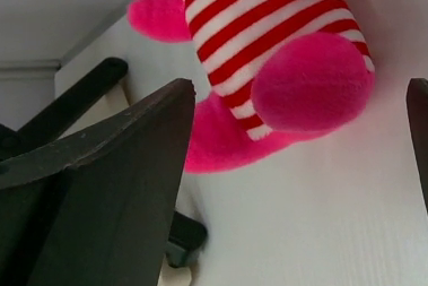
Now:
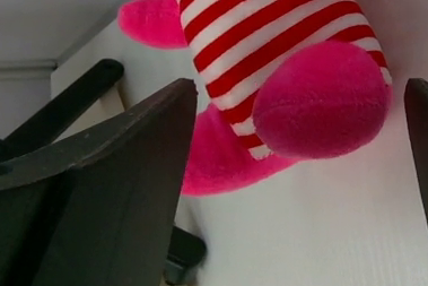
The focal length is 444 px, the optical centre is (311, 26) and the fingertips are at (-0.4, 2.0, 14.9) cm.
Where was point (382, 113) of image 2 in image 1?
[364, 94]
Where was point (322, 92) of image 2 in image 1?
[311, 74]
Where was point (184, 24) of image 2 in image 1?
[189, 19]
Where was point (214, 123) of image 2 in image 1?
[214, 108]
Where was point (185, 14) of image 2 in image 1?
[190, 9]
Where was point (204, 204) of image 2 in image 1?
[205, 190]
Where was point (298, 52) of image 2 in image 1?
[291, 41]
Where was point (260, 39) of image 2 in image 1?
[258, 30]
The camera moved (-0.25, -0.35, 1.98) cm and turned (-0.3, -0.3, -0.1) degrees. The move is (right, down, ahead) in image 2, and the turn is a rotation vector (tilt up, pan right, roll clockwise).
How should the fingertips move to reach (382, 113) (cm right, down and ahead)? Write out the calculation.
Same point in image 1: (364, 94)
Lens distortion: small
Corrected for the turn = (364, 94) rotated by (0.3, 0.3, 0.1) degrees = (366, 92)
Parallax in y = 92 - 113 = -21 px
Pixels from centre = 92 - 26 = 66 px
Depth = (focal length * move down - pixels from centre * move ahead) / parallax = (444 * (-0.35) - 66 * 1.98) / (-21) = (-155.4 - 130.68) / (-21) = -286.08 / (-21) = 13.6 cm
Right of the camera = (x - centre x) * depth / focal length = (382 - 311) * 13.6 / 444 = 2.2 cm
Down from the camera = (y - centre y) * depth / focal length = (113 - 26) * 13.6 / 444 = 2.7 cm
Offset = (right, down, depth) - fingertips = (2.2, 2.7, 13.6) - (-0.4, 2.0, 14.9) = (2.6, 0.7, -1.3) cm
Between the fingers? maybe
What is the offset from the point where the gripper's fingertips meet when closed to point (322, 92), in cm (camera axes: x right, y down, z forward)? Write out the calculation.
Same point in image 1: (311, 74)
Lens distortion: small
Corrected for the turn = (311, 74) rotated by (0.3, 0.3, 0.1) degrees = (313, 72)
Parallax in y = 72 - 92 = -20 px
Pixels from centre = 72 - 26 = 46 px
Depth = (focal length * move down - pixels from centre * move ahead) / parallax = (444 * (-0.35) - 46 * 1.98) / (-20) = (-155.4 - 91.08) / (-20) = -246.48 / (-20) = 12.3 cm
Right of the camera = (x - centre x) * depth / focal length = (322 - 311) * 12.3 / 444 = 0.3 cm
Down from the camera = (y - centre y) * depth / focal length = (92 - 26) * 12.3 / 444 = 1.8 cm
Offset = (right, down, depth) - fingertips = (0.3, 1.8, 12.3) - (-0.4, 2.0, 14.9) = (0.7, -0.2, -2.6) cm
Between the fingers? no
